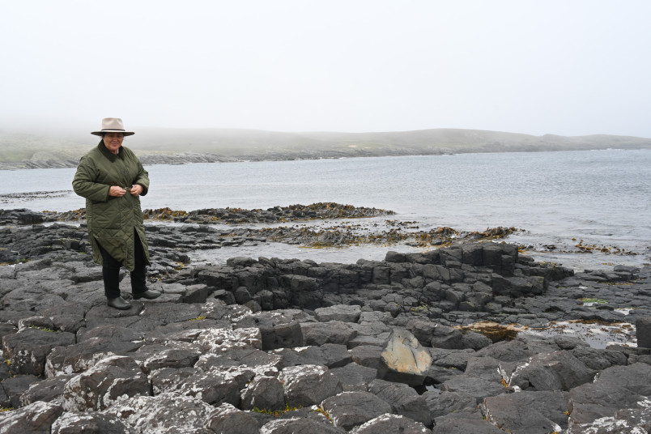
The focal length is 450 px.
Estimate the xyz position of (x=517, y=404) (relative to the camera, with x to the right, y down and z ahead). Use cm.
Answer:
(277, 270, 650)

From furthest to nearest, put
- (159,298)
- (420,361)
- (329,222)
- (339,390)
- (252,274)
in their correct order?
1. (329,222)
2. (252,274)
3. (159,298)
4. (420,361)
5. (339,390)

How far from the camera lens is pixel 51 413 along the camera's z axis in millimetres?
4789

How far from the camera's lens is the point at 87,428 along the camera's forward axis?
4.59m

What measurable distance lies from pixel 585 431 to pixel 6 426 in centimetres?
654

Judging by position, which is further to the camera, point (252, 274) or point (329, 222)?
point (329, 222)

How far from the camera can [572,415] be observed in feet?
19.8

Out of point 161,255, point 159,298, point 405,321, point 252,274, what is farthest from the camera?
point 161,255

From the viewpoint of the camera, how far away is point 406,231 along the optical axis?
31359mm

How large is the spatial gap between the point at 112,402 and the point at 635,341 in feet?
43.8

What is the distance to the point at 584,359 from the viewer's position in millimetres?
8844

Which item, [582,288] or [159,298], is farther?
[582,288]

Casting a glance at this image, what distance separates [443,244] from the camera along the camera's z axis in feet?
85.9

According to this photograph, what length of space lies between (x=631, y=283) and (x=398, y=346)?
14430 millimetres

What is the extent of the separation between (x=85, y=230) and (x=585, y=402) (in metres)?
26.9

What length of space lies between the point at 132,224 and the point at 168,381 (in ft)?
11.6

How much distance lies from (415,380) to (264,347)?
2.81 meters

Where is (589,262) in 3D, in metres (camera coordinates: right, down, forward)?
(12.65, 2.19, 21.61)

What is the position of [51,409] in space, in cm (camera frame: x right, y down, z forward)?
(-294, 206, 484)

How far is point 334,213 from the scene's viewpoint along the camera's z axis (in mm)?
39219

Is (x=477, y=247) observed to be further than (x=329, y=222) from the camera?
No

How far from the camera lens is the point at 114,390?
5719mm

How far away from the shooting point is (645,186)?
59.4m
